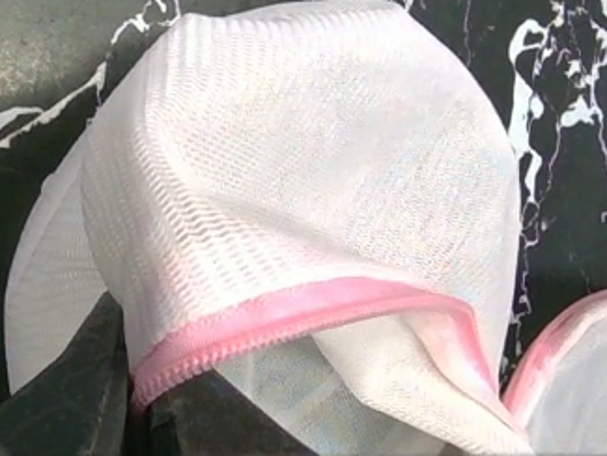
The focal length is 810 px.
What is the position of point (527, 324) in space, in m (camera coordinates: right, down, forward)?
(0.080, 0.035, 0.317)

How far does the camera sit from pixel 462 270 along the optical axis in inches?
8.67

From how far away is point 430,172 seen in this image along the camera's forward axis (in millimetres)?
208

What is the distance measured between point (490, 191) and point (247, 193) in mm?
92

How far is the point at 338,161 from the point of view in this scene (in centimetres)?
18.5

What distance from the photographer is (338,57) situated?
0.594 ft

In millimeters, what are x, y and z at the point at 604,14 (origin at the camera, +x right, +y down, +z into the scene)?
(113, -82, 334)

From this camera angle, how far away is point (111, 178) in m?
0.14

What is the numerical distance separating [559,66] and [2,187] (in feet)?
0.71

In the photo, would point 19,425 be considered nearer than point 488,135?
Yes

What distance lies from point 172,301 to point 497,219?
13.7 cm

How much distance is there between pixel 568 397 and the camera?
1.003ft

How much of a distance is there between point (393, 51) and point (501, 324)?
0.09 metres

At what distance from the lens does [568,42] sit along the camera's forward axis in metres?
0.32

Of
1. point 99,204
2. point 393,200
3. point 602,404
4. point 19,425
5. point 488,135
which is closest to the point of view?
point 19,425

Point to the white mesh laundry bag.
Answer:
(309, 176)

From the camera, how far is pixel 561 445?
1.009ft

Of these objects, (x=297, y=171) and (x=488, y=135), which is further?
(x=488, y=135)
